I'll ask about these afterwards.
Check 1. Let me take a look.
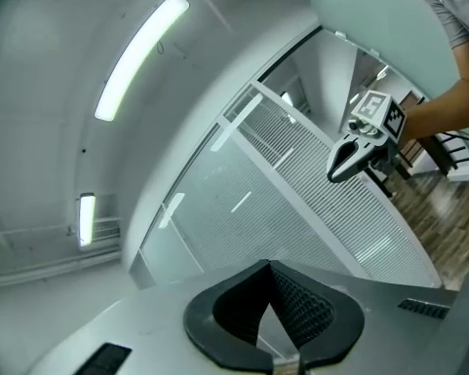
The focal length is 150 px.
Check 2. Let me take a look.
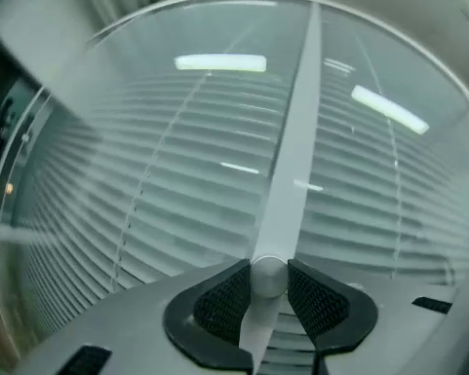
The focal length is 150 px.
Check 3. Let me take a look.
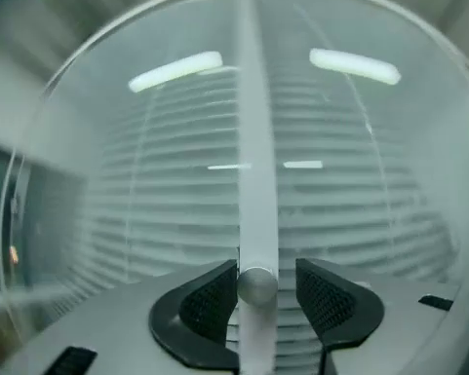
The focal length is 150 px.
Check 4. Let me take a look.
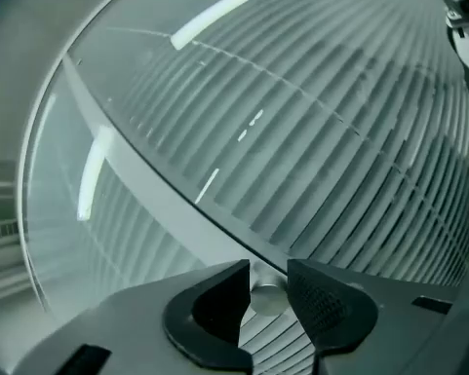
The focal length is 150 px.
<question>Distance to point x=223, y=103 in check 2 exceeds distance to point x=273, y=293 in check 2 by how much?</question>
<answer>about 10.3 centimetres</answer>
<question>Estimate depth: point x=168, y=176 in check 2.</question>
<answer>about 18.3 centimetres</answer>
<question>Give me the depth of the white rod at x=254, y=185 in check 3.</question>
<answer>about 12.1 centimetres</answer>
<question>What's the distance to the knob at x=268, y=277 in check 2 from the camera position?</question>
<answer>about 10.8 centimetres</answer>
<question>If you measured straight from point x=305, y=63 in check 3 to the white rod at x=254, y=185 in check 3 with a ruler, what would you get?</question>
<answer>about 24.2 centimetres</answer>
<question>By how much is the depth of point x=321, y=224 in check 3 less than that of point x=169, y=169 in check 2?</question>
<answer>4.8 centimetres</answer>
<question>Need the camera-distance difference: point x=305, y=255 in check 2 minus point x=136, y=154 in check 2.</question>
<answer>about -6.5 centimetres</answer>
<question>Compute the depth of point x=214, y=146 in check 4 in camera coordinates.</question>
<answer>about 16.0 centimetres</answer>
